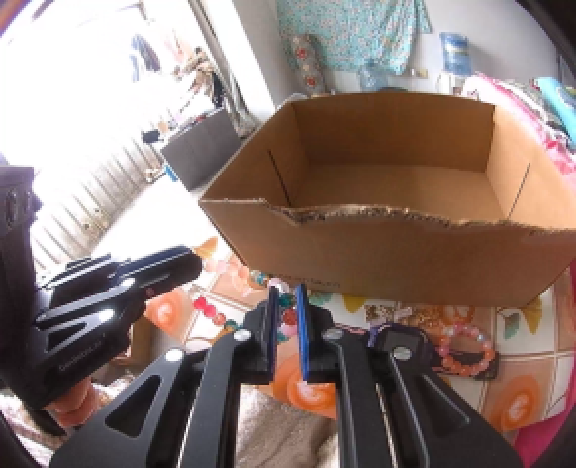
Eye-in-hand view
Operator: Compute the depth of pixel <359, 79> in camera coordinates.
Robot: It's about 1.47 m away.
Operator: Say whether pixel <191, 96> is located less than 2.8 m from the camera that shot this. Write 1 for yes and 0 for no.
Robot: 1
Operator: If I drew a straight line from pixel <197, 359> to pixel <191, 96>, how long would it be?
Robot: Best guess: 2.08 m.
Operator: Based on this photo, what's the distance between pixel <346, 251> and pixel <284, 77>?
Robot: Somewhere around 2.07 m.
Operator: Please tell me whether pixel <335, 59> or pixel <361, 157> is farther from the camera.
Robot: My answer is pixel <335, 59>.
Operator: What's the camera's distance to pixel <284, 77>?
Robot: Somewhere near 1.61 m.
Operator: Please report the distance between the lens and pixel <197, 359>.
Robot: The camera is 0.07 m from pixel <197, 359>.
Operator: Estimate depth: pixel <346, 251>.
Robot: Approximately 0.13 m.
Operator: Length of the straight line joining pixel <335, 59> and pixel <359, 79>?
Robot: Roughly 0.31 m in a straight line.
